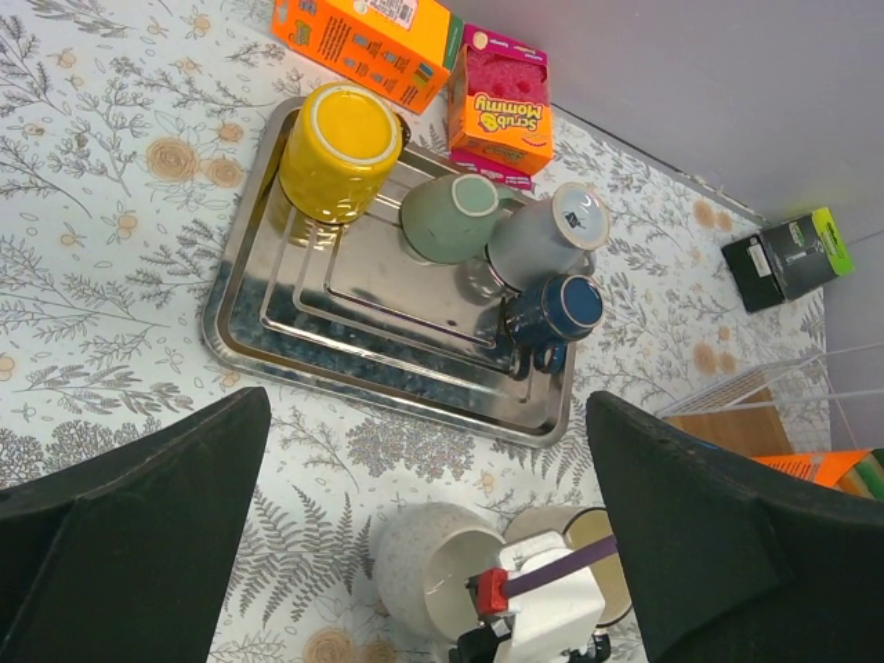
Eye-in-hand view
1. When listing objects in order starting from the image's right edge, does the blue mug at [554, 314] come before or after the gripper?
before
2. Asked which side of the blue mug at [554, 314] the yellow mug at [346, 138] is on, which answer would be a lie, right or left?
right
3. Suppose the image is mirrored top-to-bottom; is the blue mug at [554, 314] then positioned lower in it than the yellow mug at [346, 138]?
no
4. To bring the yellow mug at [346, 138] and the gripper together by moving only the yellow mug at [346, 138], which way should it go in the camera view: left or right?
right
